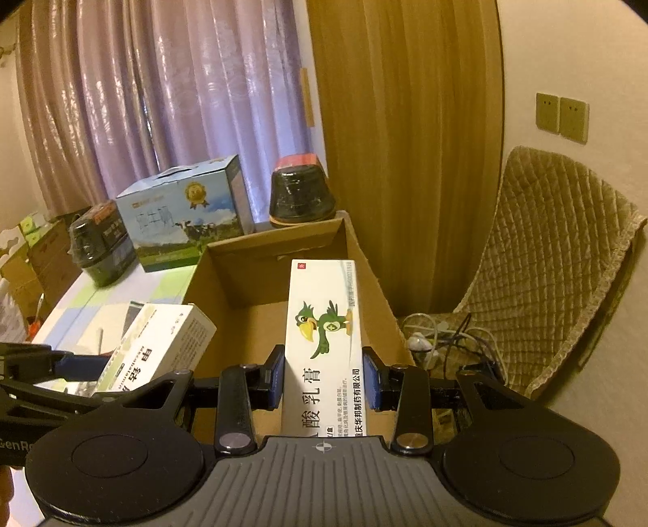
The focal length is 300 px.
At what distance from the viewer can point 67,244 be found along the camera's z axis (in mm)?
1144

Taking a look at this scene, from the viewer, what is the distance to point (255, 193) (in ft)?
5.00

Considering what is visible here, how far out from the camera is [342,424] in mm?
113

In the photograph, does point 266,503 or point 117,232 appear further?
point 117,232

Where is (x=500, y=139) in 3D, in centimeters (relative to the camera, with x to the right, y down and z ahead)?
(49.6, -39.4, 67.6)

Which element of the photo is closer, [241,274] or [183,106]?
[241,274]

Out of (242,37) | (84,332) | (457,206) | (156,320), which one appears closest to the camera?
(156,320)

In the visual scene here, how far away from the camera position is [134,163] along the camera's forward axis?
132.9cm

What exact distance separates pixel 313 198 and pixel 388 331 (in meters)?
0.33

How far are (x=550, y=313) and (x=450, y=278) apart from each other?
1.458ft

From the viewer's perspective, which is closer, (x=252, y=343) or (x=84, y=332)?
(x=252, y=343)

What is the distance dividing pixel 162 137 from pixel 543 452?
1705mm

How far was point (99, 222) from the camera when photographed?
569 mm

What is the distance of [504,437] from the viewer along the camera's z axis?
5.2 centimetres

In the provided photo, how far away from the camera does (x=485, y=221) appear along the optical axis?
82.9 cm

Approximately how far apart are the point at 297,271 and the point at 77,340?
23.64 inches

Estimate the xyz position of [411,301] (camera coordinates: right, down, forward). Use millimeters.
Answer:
(294, 71, 982)

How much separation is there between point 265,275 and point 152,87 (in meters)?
1.41

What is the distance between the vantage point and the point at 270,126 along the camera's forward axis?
1.33 m

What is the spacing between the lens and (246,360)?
40.9 centimetres

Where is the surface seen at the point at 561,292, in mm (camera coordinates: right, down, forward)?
(483, 24, 475)

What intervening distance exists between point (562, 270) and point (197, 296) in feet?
2.15

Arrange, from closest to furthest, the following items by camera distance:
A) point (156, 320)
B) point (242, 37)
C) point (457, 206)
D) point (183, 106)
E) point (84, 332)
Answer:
point (156, 320) → point (84, 332) → point (457, 206) → point (242, 37) → point (183, 106)
